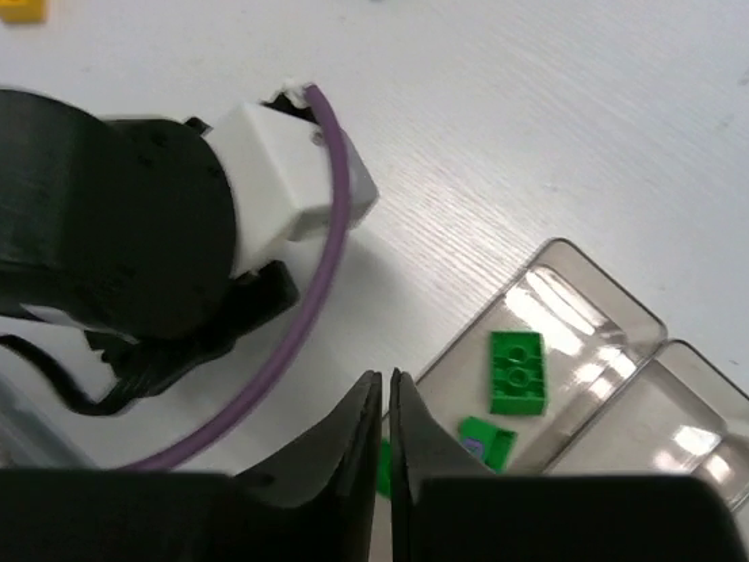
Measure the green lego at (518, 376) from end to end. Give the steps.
Physical size ≈ 5.1 cm
Endpoints: (518, 332), (518, 415)
Size in pixels = 415 − 332 = 83 px
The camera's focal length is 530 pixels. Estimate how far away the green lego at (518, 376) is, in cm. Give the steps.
Depth = focal length × physical size / size in pixels = 530 × 5.1 / 83 = 32.6 cm
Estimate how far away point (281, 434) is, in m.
0.342
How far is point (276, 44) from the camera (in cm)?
36.5
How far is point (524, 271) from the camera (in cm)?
33.5
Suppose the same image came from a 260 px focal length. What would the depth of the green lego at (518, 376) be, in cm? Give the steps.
Depth = focal length × physical size / size in pixels = 260 × 5.1 / 83 = 16.0 cm
